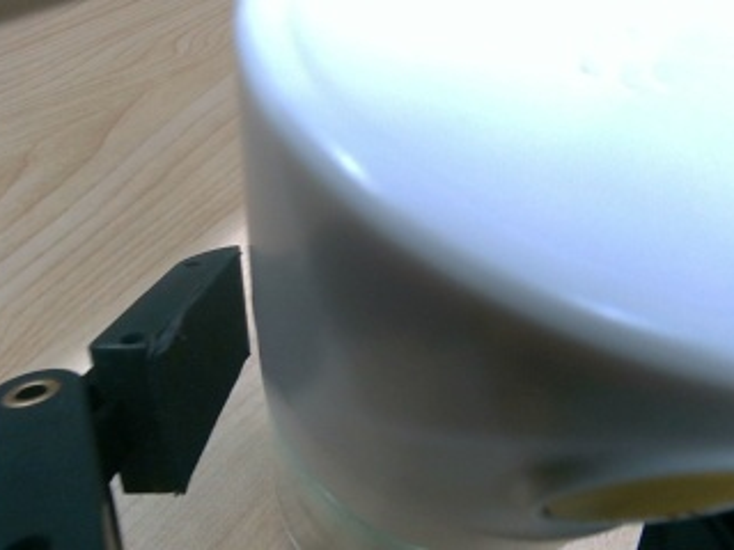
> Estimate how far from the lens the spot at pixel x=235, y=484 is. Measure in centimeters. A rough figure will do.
In this image, the depth of the spot at pixel x=235, y=484 is roughly 12cm.
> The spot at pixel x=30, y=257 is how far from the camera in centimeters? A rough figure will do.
Along the camera's viewing axis, the spot at pixel x=30, y=257 is 15cm out.
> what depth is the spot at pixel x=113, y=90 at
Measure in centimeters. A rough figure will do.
The spot at pixel x=113, y=90 sits 20cm from the camera.
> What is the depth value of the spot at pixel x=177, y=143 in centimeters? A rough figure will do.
The spot at pixel x=177, y=143 lies at roughly 19cm from the camera.
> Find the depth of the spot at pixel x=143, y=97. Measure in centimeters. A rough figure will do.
The camera is separated from the spot at pixel x=143, y=97 by 20cm.
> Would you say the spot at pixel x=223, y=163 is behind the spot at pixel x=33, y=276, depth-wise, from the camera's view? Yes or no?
Yes.
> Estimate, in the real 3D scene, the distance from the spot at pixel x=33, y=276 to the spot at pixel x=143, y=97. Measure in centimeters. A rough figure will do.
distance from the spot at pixel x=33, y=276 to the spot at pixel x=143, y=97 is roughly 9cm
